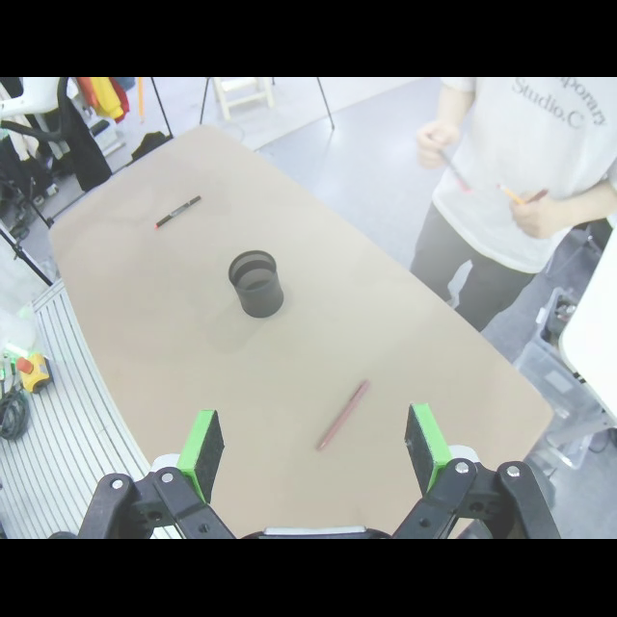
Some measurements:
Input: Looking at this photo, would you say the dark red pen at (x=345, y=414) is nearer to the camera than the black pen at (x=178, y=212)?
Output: Yes
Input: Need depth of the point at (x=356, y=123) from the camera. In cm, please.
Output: Looking through the camera, the point at (x=356, y=123) is about 244.6 cm away.
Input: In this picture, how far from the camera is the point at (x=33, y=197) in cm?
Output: Judging by eye, the point at (x=33, y=197) is 224.1 cm from the camera.
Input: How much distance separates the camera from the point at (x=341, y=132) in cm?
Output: Seen from the camera, the point at (x=341, y=132) lies at a depth of 238.4 cm.
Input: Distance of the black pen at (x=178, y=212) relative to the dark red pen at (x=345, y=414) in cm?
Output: The black pen at (x=178, y=212) lies at a distance from the dark red pen at (x=345, y=414) of about 59.7 cm.
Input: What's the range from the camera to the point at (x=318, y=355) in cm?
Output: The range from the camera to the point at (x=318, y=355) is 60.0 cm.
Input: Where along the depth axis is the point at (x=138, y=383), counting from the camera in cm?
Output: From the lens, the point at (x=138, y=383) is about 59.2 cm away.
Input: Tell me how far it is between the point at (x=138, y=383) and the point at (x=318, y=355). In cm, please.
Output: The distance separating the point at (x=138, y=383) and the point at (x=318, y=355) is roughly 34.0 cm.
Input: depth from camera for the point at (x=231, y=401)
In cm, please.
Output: The point at (x=231, y=401) has a depth from the camera of 57.0 cm.
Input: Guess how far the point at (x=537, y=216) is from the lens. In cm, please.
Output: From the lens, the point at (x=537, y=216) is about 47.1 cm away.
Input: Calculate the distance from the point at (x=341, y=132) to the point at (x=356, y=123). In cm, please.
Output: The distance from the point at (x=341, y=132) to the point at (x=356, y=123) is 20.4 cm.
